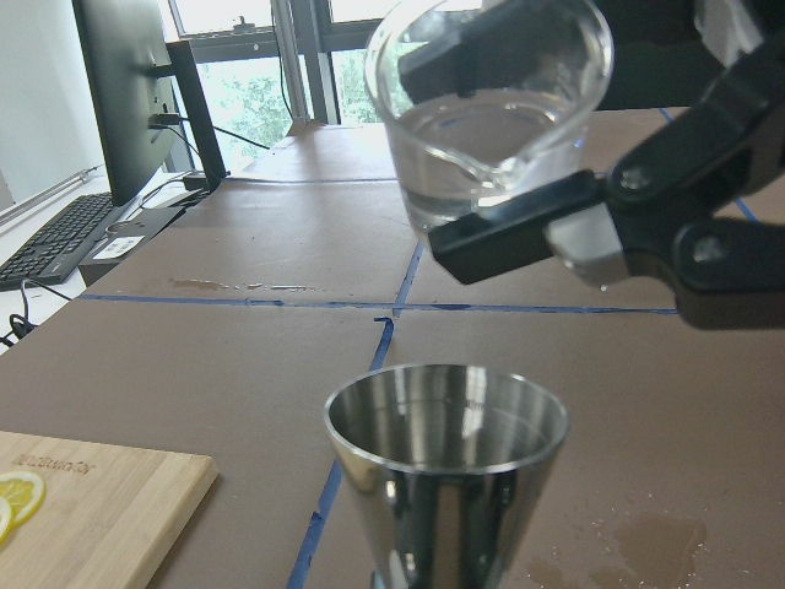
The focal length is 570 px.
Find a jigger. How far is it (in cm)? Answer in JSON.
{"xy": [437, 520], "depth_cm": 15.2}
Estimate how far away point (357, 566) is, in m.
0.342
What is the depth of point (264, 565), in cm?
34.9
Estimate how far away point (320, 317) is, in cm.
59.7
